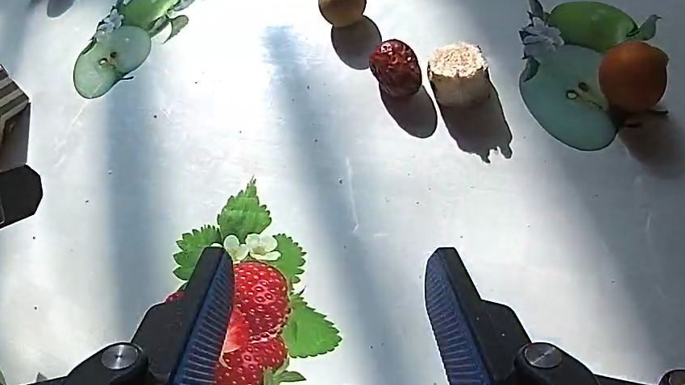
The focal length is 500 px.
Would a 4 centimetres slot accommodate the beige chunk at x=458, y=67 widthwise? Write 1 for yes and 0 for no.
Answer: 1
Find the depth of the dull tan round fruit at x=633, y=70.
Answer: 17.5 centimetres
Quick check: how far is the dull tan round fruit at x=633, y=70 from the beige chunk at x=458, y=67?
Answer: 7.6 centimetres
So how far away from us is the beige chunk at x=458, y=67 in this picture?
Answer: 20.3 centimetres
